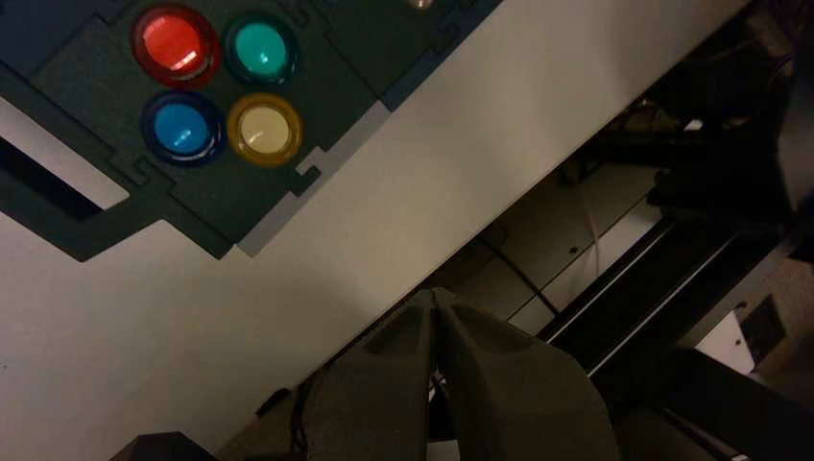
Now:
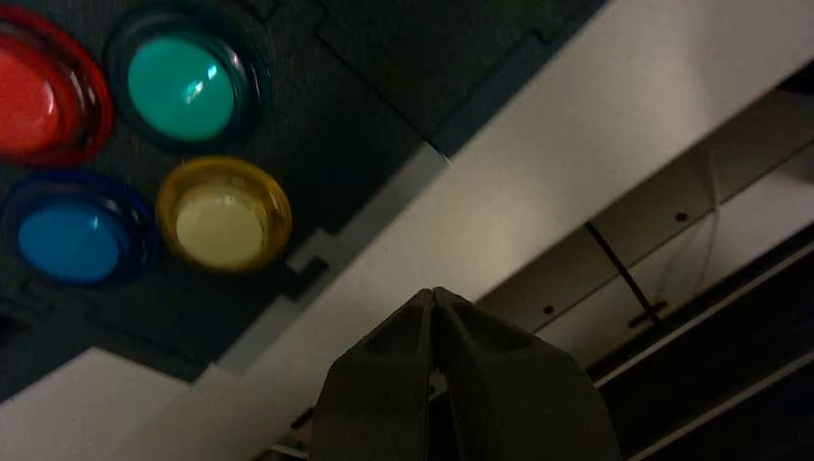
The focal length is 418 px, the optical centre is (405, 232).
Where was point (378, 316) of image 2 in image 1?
[337, 292]
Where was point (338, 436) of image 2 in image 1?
on the gripper
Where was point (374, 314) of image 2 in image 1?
[334, 290]
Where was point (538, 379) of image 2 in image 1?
on the gripper
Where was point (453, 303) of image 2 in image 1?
on the gripper
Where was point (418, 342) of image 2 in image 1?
on the gripper
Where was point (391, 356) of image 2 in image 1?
on the gripper
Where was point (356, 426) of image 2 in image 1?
on the gripper
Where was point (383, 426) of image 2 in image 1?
on the gripper
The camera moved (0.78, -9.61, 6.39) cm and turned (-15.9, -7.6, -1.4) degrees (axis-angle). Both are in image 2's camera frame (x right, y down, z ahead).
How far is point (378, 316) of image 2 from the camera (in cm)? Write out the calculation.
Match in image 1: (337, 292)
Lens distortion: small
Without the rotation = (337, 292) rotated by (15.9, 7.6, 1.4) degrees = (393, 174)
Disparity in y = 174 - 316 = -142 px
Pixels from centre = 174 - 232 = -58 px
Depth = (focal length · move down - pixels from centre · move ahead) / disparity = (418 · (-9.61) - (-58) · 6.39) / (-142) = (-4016.98 - (-370.62)) / (-142) = -3646.36 / (-142) = 25.7 cm
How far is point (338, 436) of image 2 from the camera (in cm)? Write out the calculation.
Match in image 1: it moves with the camera, so can't triangulate
Estimated depth ≈ 6.8 cm
